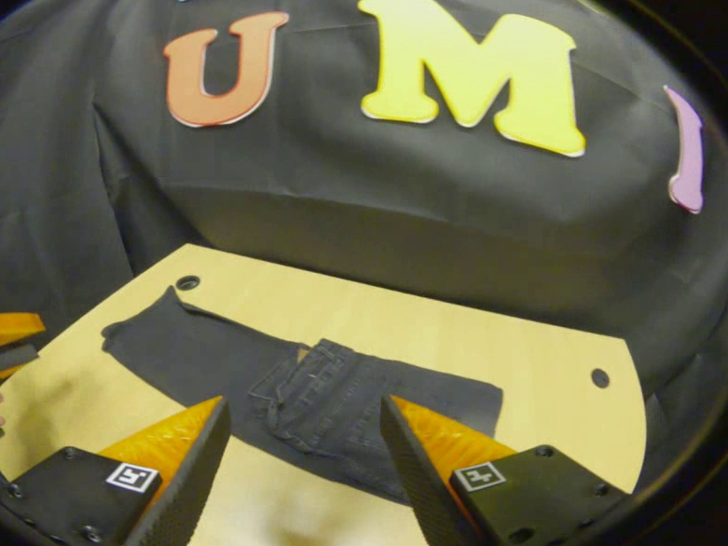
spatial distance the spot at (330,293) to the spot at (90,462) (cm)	51.2
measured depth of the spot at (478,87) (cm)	34.7
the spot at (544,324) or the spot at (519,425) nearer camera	spot at (519,425)
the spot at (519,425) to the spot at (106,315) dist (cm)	71.3
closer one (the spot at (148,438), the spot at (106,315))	spot at (148,438)
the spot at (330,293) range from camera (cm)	55.4
